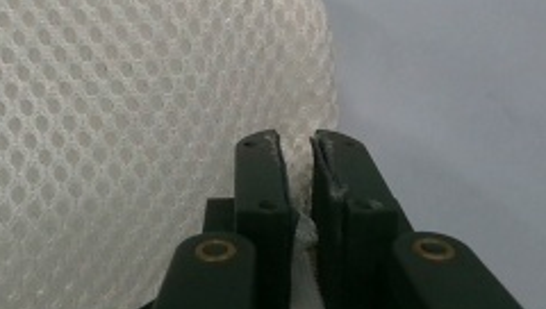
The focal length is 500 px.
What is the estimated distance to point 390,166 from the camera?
0.122m

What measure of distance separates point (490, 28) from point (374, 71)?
0.033 m

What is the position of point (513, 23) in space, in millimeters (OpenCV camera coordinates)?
(64, -35, 131)

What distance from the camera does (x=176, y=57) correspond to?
131 millimetres

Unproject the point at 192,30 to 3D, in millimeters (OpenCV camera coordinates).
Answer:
(-22, -33, 133)

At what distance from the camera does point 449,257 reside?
6.9cm

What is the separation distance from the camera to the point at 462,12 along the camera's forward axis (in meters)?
0.134

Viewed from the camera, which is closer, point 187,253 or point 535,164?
point 187,253

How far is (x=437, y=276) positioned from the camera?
0.212ft

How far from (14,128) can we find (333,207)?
0.080 m

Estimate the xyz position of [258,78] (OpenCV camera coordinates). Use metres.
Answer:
(-0.004, -0.020, 0.129)

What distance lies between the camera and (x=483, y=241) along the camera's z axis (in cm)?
11.3

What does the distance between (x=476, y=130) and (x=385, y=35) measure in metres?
0.035

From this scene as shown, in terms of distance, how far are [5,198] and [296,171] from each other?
66 mm

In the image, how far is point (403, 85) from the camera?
5.07 inches

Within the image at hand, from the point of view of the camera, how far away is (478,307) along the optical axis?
0.193 ft

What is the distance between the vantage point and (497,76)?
4.98 inches

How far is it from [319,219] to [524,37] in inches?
3.20

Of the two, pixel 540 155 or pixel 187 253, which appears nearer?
pixel 187 253

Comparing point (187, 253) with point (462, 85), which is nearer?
point (187, 253)

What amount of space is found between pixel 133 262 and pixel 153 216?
12 millimetres
